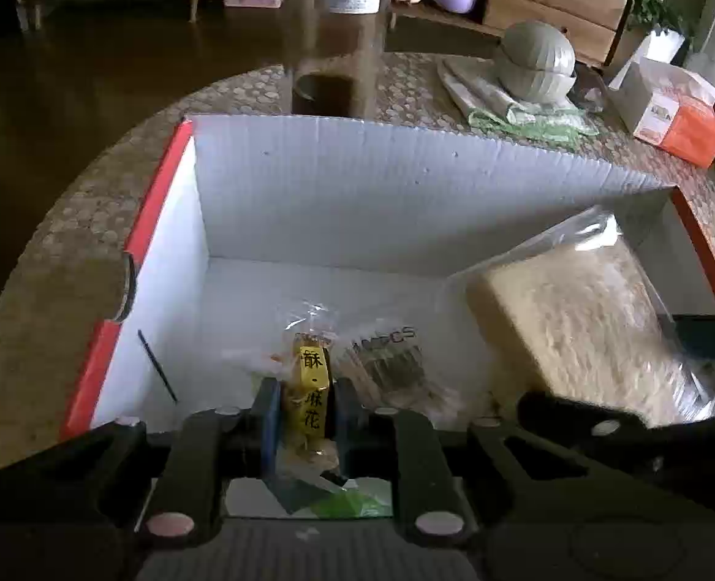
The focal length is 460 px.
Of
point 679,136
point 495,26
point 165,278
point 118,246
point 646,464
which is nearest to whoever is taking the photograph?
point 646,464

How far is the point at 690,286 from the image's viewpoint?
8.09 inches

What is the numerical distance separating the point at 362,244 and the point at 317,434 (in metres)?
0.152

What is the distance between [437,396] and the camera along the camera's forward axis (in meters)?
0.219

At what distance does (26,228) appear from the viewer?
0.933 m

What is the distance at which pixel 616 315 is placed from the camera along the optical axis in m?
0.169

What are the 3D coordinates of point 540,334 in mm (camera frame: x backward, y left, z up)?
(-160, -68, -16)

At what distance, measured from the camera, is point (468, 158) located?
0.220 metres

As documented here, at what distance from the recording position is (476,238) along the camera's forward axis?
0.866ft

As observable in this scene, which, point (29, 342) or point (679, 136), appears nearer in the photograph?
point (29, 342)

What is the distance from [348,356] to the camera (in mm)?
225

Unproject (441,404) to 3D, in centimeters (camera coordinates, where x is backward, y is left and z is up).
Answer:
(-21.8, -4.2, -5.5)

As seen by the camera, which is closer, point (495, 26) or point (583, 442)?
point (583, 442)

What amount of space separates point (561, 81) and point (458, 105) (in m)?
0.117

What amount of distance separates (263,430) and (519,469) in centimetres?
5.6

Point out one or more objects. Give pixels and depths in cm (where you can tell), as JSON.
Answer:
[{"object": "tall glass jar", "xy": [338, 18]}, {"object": "cloth", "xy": [516, 114], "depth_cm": 41.6}, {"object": "orange tissue box", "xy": [671, 111], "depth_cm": 41.4}, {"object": "small yellow-labelled snack packet", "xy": [310, 393], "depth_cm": 13.7}]

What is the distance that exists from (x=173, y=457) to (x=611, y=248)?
18.6cm

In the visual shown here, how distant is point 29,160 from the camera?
106.2 cm
